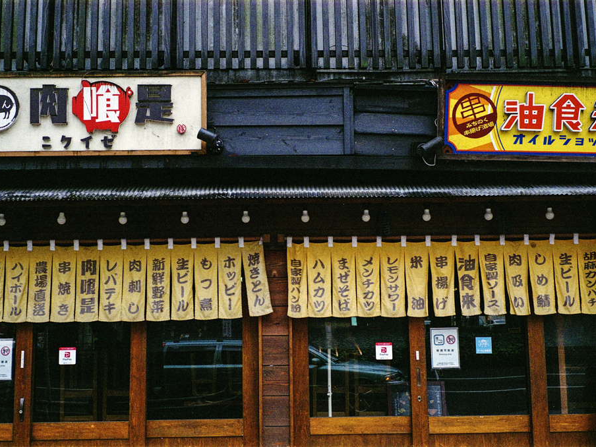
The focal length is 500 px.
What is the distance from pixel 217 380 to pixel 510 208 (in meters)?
5.28

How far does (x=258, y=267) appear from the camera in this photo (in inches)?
302

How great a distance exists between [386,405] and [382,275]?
1985 mm

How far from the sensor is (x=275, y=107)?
7568 mm

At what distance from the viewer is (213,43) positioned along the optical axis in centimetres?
777

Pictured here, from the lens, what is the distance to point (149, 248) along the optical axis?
7.67 meters

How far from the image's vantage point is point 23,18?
25.0 ft

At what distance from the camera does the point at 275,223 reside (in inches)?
309

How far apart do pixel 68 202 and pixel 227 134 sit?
2.45 m

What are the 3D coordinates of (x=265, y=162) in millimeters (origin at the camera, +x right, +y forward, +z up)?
(-486, 7428, 906)

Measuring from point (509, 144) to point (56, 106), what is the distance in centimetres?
668

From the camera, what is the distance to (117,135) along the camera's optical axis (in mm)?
7197

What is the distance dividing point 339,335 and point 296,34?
4.72 metres

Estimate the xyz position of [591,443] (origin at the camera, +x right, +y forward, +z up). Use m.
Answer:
(4.45, 7.71, -3.34)

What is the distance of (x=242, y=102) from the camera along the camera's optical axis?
297 inches

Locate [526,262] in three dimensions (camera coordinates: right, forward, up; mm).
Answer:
(3542, 7856, -608)

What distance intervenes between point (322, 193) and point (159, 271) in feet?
9.15

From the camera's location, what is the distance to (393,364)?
785cm
